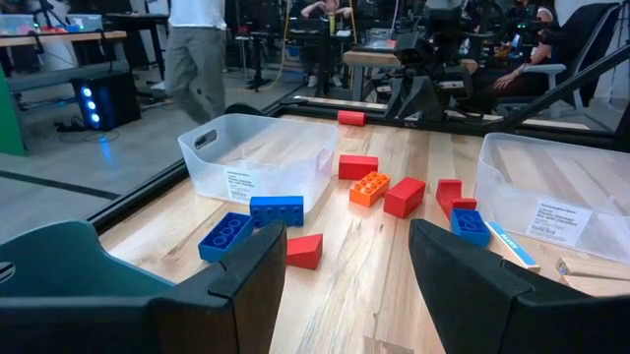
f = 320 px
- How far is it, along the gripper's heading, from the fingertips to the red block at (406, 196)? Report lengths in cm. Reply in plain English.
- The red block at (406, 196) is 28.0 cm ahead.
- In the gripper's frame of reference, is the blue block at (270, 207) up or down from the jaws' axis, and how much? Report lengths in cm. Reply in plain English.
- Go 10.4 cm down.
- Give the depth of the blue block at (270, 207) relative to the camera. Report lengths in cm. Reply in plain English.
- 37.7 cm, roughly.
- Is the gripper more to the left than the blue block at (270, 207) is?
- no
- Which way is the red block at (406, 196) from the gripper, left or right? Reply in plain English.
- For the red block at (406, 196), it's right.
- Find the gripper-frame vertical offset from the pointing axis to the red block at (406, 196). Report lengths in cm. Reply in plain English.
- Move the gripper 10.3 cm down.
